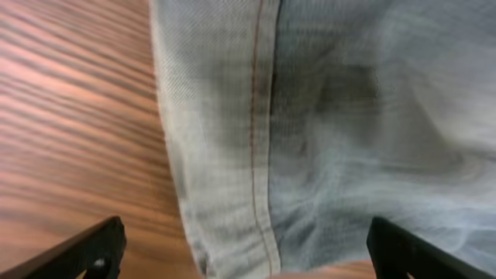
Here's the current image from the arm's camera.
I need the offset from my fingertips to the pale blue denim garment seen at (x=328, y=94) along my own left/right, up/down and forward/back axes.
right 0.045 m, up 0.033 m, forward 0.067 m
